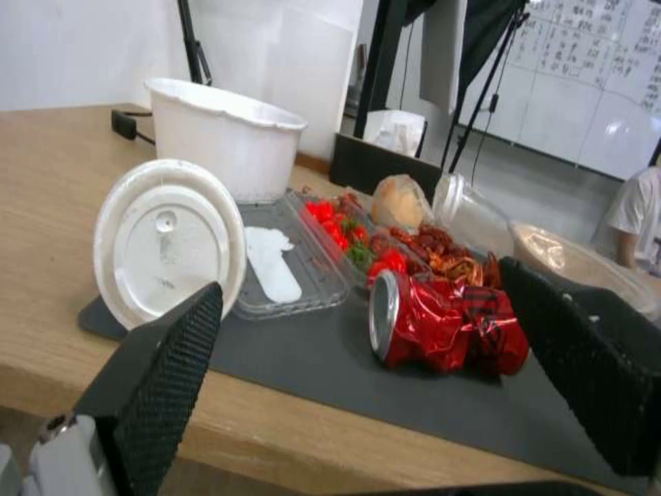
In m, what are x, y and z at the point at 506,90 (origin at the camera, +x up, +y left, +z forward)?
(0.846, -1.214, 2.308)

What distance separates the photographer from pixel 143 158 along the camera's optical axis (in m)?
0.494

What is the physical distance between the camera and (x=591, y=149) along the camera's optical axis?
7.842 feet

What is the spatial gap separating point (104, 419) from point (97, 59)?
88.7cm

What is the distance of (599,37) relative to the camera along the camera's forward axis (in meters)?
2.187

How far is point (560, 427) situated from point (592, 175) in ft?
10.674

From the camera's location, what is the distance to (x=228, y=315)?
0.257 metres

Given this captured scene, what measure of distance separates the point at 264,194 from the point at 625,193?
6.750 ft

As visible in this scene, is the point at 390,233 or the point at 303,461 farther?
the point at 390,233

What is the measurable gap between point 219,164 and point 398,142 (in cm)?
41.6

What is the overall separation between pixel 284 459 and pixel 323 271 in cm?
16.0

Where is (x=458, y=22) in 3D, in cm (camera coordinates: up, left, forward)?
(57.3, -42.2, 110.0)

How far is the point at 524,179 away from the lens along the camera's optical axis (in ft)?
9.210

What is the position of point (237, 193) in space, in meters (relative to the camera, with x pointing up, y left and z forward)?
(0.058, 0.120, 0.433)

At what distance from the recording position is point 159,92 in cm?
39.3

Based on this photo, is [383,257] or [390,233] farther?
[390,233]

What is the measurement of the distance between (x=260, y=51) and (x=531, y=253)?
60.2 cm

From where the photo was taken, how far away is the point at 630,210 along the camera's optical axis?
1689 millimetres

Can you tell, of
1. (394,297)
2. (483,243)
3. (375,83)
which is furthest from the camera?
(375,83)

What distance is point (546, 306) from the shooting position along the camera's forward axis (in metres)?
0.095

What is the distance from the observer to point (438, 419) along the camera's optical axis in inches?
9.11

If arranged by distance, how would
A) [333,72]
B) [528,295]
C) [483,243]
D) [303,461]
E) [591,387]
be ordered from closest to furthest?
[591,387] → [528,295] → [303,461] → [483,243] → [333,72]

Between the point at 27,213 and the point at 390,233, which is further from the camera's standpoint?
the point at 390,233
